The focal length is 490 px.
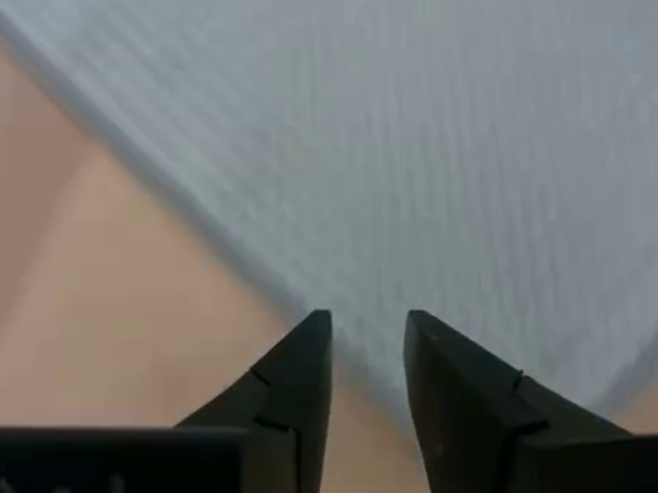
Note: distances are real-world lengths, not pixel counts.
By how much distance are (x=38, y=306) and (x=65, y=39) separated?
0.086 m

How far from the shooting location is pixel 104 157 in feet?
0.493

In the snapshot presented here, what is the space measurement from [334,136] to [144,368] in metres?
0.088

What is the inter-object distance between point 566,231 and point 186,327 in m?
0.113

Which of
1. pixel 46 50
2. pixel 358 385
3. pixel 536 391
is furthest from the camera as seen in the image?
pixel 46 50

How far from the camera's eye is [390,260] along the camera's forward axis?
142mm

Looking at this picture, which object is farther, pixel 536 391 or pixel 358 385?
pixel 358 385

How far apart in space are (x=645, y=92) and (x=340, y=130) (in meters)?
0.092

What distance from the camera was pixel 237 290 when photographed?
142 millimetres

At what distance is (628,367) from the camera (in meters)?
0.134

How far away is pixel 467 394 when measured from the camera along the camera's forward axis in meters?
0.069

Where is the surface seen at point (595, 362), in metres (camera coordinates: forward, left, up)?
(0.135, -0.074, -0.032)

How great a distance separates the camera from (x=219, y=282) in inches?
5.61

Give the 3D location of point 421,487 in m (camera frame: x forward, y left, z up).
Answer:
(0.132, -0.025, -0.066)

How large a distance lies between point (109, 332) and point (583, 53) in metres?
0.165

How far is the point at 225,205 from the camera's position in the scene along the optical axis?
146 millimetres

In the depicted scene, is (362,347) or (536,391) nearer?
(536,391)

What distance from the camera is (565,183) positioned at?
0.143m

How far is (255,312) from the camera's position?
0.461 ft

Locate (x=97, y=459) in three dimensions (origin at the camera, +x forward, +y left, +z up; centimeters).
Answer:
(3.4, 1.7, -1.5)

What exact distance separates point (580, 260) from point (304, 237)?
0.079 meters

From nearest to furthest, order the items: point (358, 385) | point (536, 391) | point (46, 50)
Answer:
1. point (536, 391)
2. point (358, 385)
3. point (46, 50)
